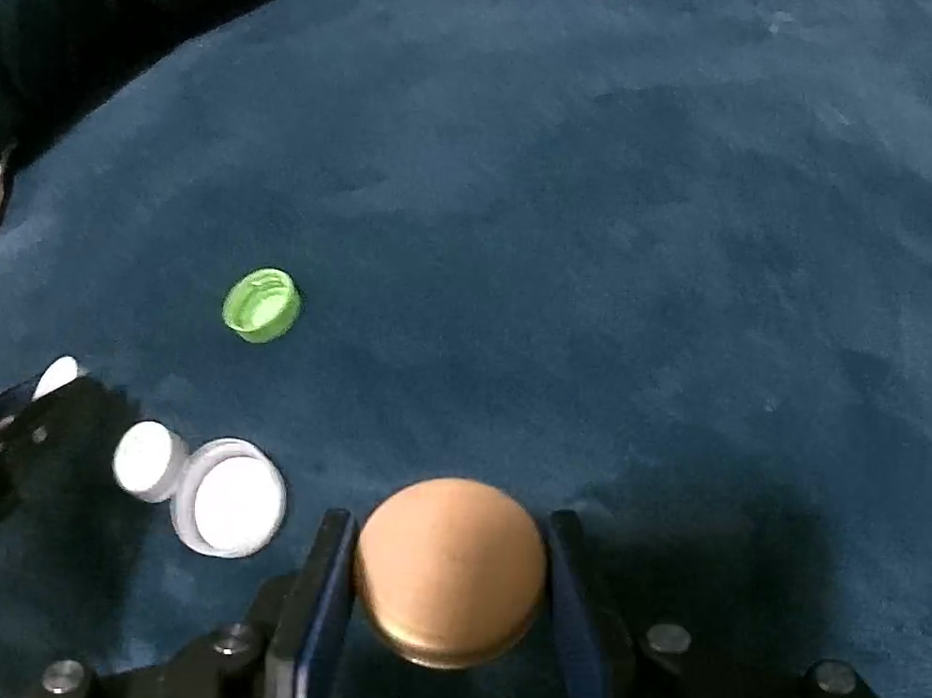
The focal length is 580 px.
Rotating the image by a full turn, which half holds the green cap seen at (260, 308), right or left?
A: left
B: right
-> A
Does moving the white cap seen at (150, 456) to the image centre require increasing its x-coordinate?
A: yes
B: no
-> A
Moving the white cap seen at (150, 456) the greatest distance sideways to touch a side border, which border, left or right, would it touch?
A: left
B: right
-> B
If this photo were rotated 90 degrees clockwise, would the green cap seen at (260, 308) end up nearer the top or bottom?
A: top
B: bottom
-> A
